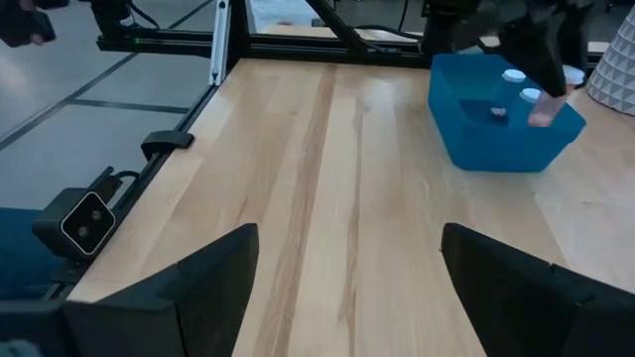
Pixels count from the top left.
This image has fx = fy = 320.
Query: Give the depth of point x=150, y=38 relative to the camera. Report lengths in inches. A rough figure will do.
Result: ~24 inches
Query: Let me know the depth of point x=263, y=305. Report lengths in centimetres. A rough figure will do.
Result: ~25 centimetres
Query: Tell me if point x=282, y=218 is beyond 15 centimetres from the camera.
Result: yes
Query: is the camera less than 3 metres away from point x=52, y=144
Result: yes
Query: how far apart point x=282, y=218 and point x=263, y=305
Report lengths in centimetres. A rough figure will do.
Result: ~9 centimetres
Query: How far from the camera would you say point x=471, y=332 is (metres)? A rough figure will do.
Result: ~0.24 metres
